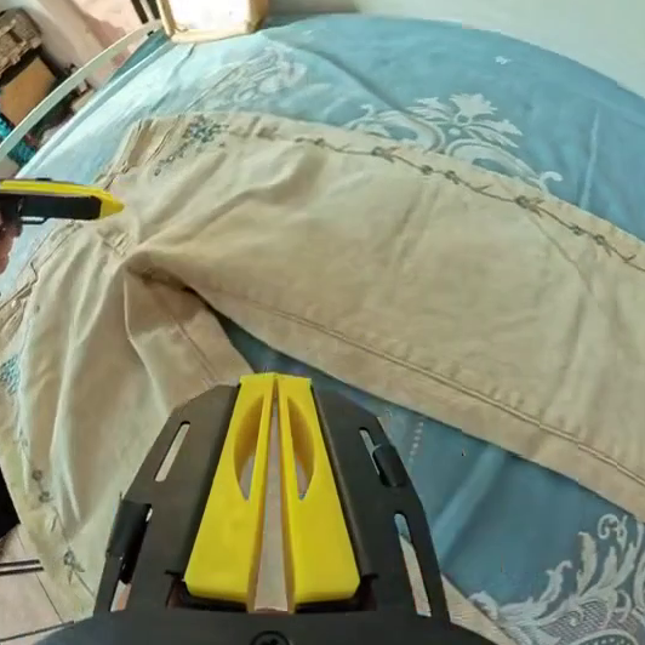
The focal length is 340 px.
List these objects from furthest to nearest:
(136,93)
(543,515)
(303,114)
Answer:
(136,93) > (303,114) > (543,515)

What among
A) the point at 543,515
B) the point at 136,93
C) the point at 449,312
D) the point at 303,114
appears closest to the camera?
the point at 543,515

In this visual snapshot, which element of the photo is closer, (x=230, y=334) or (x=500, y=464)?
(x=500, y=464)

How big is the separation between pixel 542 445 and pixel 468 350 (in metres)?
0.075

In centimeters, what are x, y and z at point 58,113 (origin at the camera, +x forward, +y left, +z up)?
(142.4, 144.5, 132.9)

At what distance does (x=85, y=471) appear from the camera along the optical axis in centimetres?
20.8

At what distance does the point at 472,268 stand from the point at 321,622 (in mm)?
247

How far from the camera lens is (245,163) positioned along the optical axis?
35.8 centimetres

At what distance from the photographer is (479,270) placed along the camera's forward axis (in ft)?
0.791

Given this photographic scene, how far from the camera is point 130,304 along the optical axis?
0.252 metres

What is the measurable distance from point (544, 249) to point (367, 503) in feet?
0.849

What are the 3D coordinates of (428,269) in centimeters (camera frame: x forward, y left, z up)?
(24.9, -7.9, 4.0)

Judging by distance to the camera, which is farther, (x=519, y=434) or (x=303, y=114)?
(x=303, y=114)

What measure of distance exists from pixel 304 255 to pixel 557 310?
0.191m

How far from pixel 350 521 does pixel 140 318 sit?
0.817 feet

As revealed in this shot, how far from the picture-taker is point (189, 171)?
37.7 cm

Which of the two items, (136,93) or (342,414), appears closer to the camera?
(342,414)

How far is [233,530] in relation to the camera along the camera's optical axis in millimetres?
59

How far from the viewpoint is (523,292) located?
226mm

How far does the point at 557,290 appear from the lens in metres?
0.222

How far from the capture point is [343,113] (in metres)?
0.365

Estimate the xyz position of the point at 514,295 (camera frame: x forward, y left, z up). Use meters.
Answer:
(0.227, -0.137, 0.024)

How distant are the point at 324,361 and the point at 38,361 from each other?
11.67 inches
